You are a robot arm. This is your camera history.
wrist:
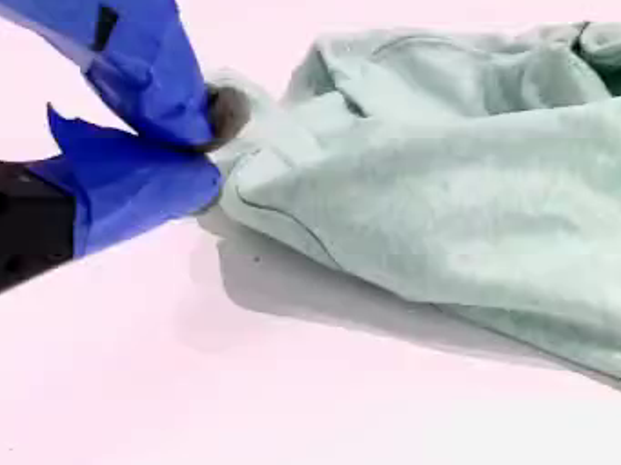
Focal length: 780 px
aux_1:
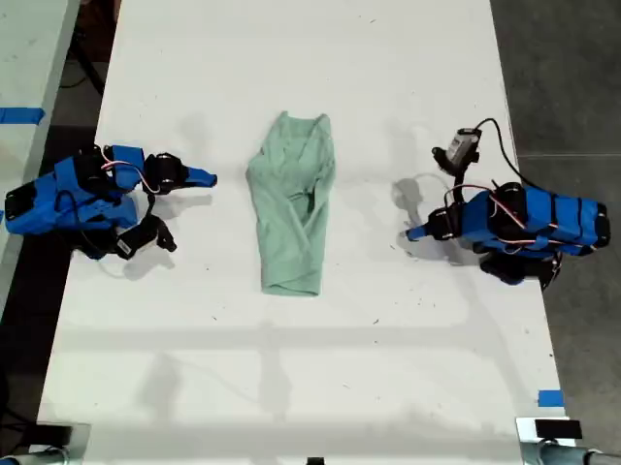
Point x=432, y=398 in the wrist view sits 147 mm from the camera.
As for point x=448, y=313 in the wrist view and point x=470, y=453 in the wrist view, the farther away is point x=448, y=313 in the wrist view.
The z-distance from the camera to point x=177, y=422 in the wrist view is 153 mm.
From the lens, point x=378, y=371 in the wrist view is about 156 mm away.
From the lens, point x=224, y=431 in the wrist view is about 149 mm away.
